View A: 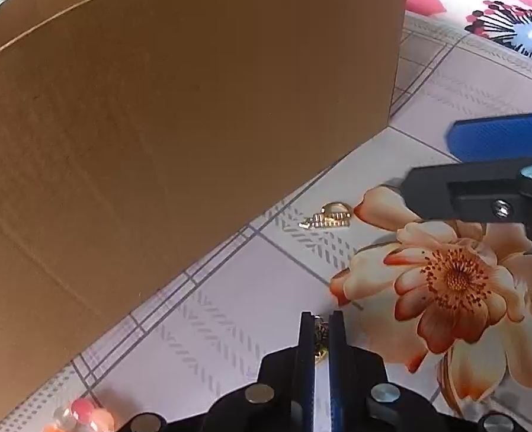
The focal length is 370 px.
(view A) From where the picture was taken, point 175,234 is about 132 millimeters away.
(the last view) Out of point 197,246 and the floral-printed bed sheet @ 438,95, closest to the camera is point 197,246.
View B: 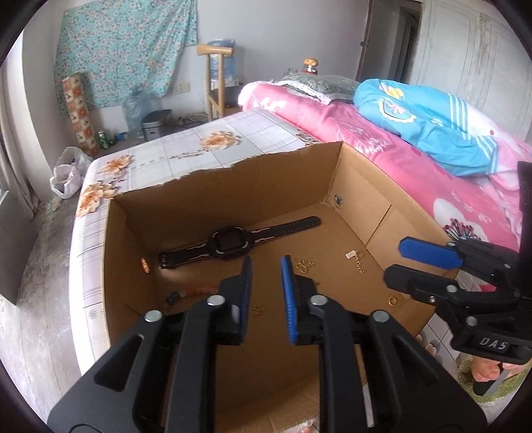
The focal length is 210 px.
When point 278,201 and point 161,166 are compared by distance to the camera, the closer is point 278,201.
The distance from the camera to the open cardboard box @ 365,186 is 244 millimeters.
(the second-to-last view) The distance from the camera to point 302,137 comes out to 147 millimeters.
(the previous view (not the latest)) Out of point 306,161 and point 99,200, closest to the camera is point 99,200.
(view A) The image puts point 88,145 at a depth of 86 millimeters.
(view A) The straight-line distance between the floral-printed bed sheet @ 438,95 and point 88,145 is 198 millimeters.
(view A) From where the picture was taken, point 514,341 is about 109 millimeters away.
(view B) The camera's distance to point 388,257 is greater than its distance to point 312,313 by 160 millimeters.
